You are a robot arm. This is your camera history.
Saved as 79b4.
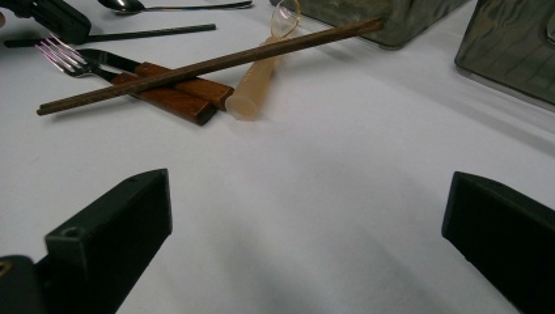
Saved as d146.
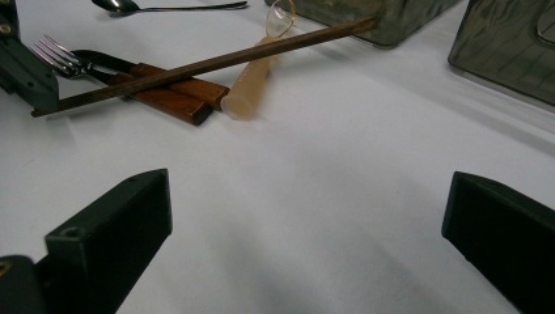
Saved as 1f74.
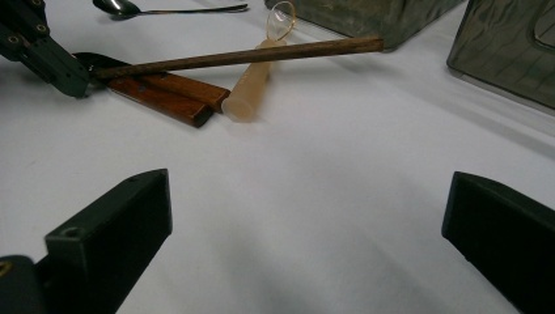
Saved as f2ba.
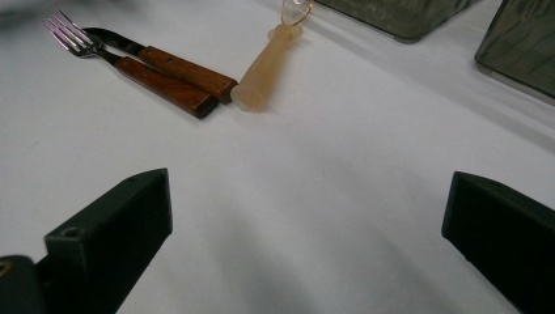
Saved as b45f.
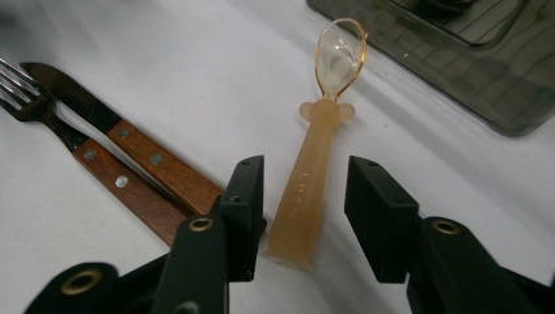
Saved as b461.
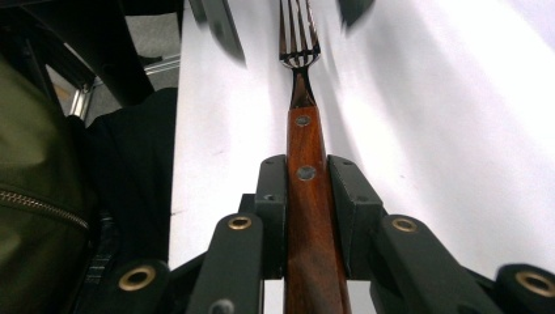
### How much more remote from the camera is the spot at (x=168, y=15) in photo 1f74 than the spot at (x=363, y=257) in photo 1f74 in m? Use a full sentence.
The spot at (x=168, y=15) in photo 1f74 is farther from the camera than the spot at (x=363, y=257) in photo 1f74 by 0.192m.

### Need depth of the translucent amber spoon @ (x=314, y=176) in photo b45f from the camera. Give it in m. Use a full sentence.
From the lens, the translucent amber spoon @ (x=314, y=176) in photo b45f is about 0.119m away.

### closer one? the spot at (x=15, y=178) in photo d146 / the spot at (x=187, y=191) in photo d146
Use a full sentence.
Of the spot at (x=15, y=178) in photo d146 and the spot at (x=187, y=191) in photo d146, the one in front from the camera's view is the spot at (x=187, y=191) in photo d146.

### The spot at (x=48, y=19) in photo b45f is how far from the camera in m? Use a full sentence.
Looking through the camera, the spot at (x=48, y=19) in photo b45f is about 0.218m away.

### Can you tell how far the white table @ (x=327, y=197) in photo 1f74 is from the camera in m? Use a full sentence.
Along the camera's viewing axis, the white table @ (x=327, y=197) in photo 1f74 is 0.139m out.

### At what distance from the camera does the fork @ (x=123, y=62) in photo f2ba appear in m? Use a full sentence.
Looking through the camera, the fork @ (x=123, y=62) in photo f2ba is about 0.211m away.

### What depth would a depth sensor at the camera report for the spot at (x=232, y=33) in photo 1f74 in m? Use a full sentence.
The spot at (x=232, y=33) in photo 1f74 is at a depth of 0.260m.

